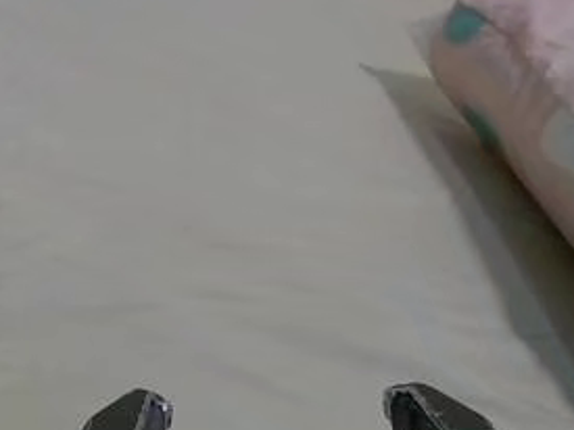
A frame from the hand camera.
What's the z-distance of the spot at pixel x=113, y=278 from the camera? 31.9 cm.
How far away does the spot at pixel x=341, y=362 sit from the point where this was shot? 32.3 cm.
Give me the depth of the spot at pixel x=464, y=320. 37.8 cm.
Out of the spot at pixel x=9, y=236 and the spot at pixel x=554, y=203, which one is the farther away? The spot at pixel x=554, y=203.
Quick one: depth of the spot at pixel x=195, y=291? 32.8 cm.
Looking at this photo, what's the depth of the spot at pixel x=439, y=416? 9.3 cm.
Estimate the real-world distance between the spot at pixel x=9, y=236 and the spot at pixel x=464, y=320. 19.8 cm.
